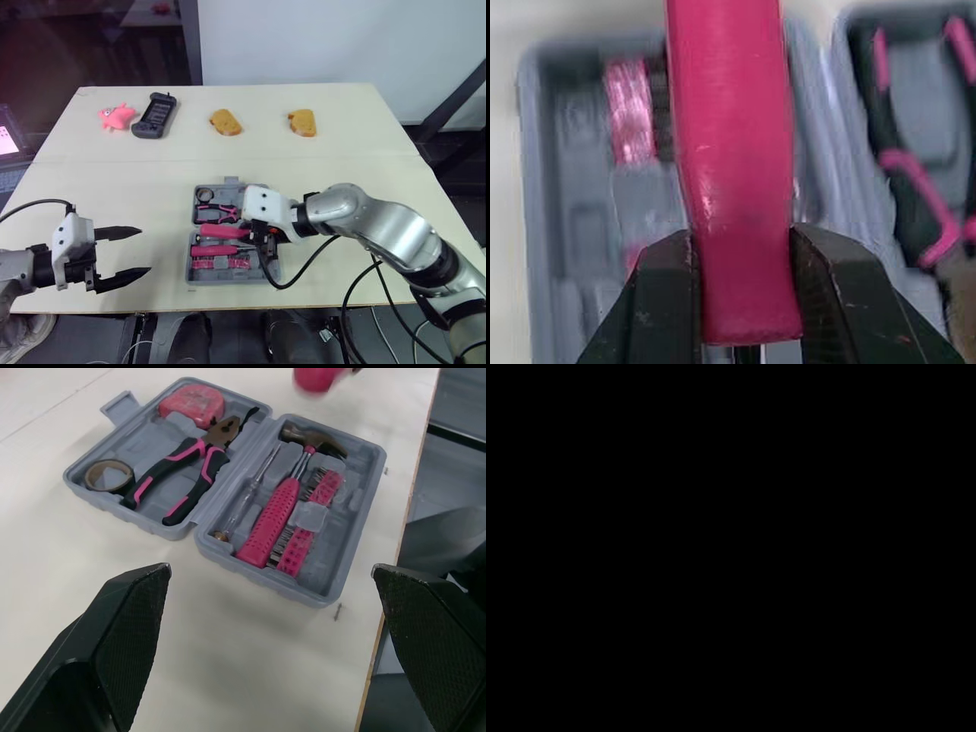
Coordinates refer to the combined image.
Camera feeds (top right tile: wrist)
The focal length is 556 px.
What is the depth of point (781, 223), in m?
0.094
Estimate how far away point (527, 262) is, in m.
0.198
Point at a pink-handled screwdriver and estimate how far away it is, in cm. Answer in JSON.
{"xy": [720, 116], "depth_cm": 9.6}
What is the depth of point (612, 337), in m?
0.068
